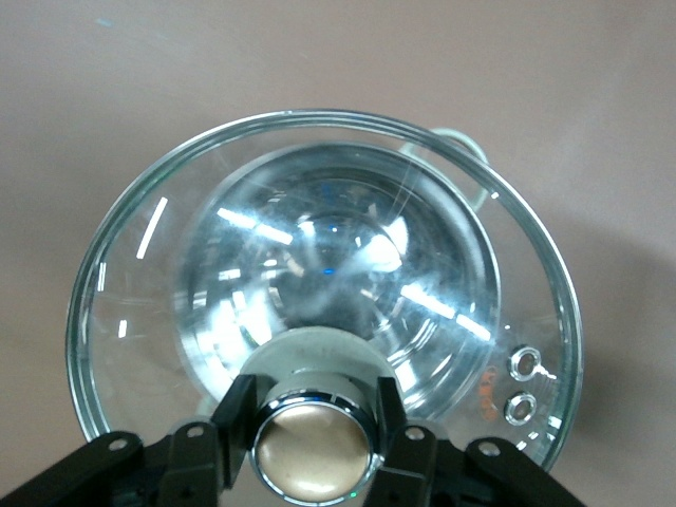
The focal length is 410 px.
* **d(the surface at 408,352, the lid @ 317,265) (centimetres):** 7.1
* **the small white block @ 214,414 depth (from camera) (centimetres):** small white block not visible
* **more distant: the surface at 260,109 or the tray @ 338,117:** tray not visible
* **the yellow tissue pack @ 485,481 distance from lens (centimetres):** no yellow tissue pack in view
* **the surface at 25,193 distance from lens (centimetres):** 40.7
